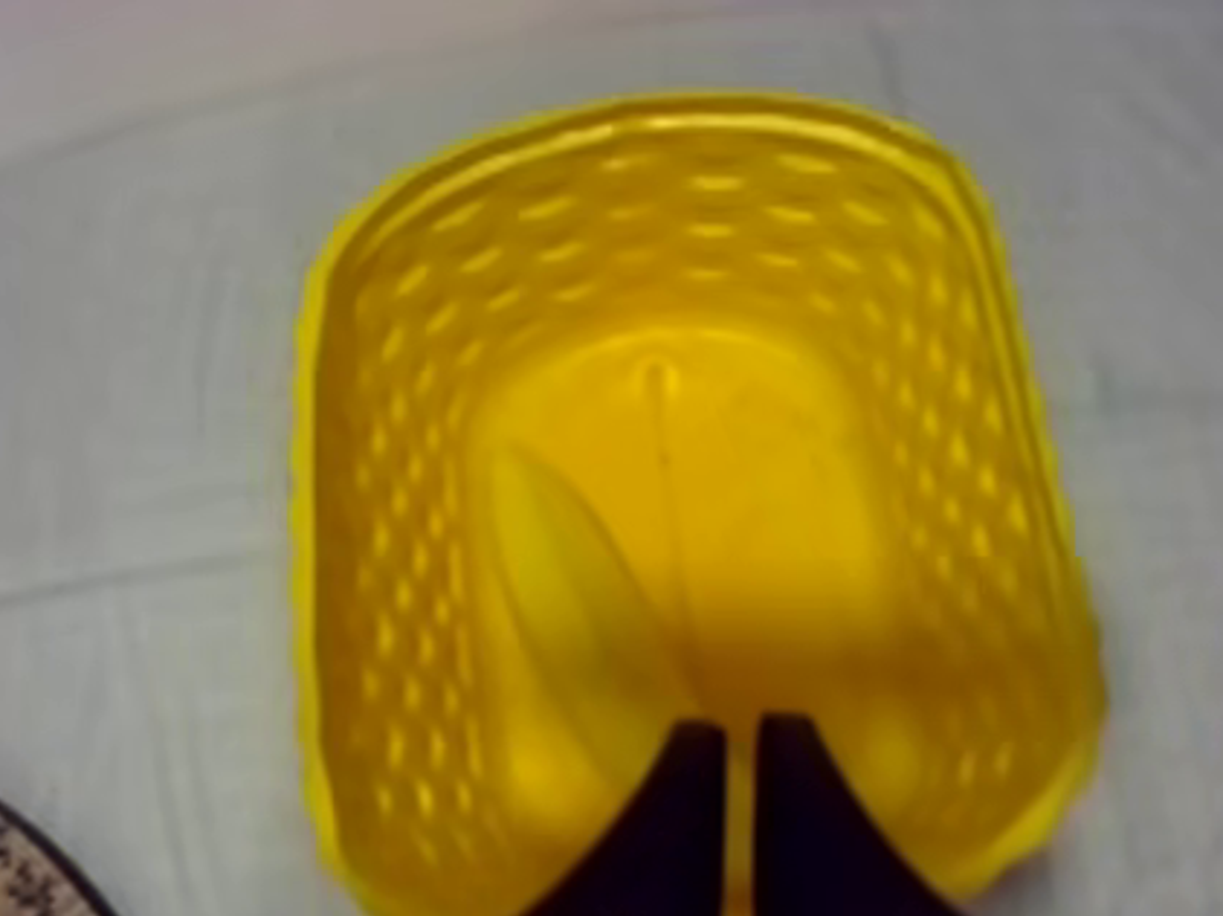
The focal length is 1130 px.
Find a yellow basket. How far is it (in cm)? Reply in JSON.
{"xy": [679, 500], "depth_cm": 36.2}
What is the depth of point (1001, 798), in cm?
26.3
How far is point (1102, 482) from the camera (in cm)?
37.2
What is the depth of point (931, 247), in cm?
30.8
